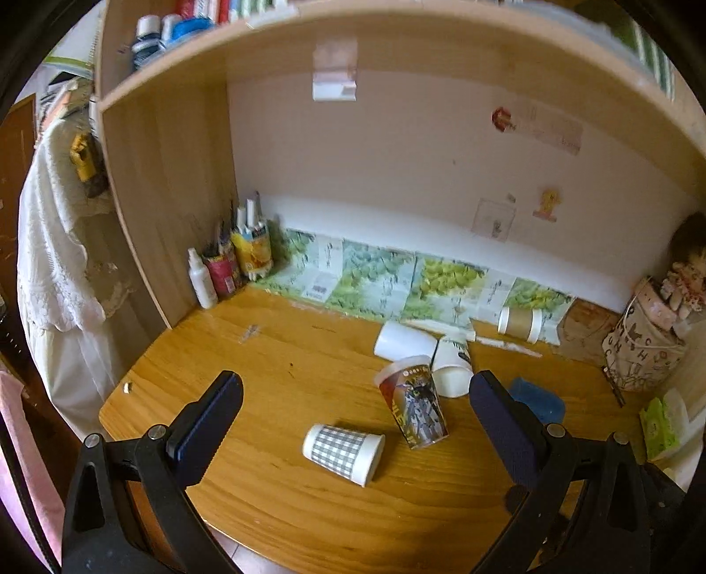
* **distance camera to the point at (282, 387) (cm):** 39.4
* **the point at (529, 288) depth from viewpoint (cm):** 47.0
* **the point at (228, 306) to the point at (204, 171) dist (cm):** 28.7
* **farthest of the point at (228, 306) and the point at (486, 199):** point at (228, 306)
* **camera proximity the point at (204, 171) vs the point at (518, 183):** point at (518, 183)
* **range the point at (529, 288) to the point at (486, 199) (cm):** 20.8
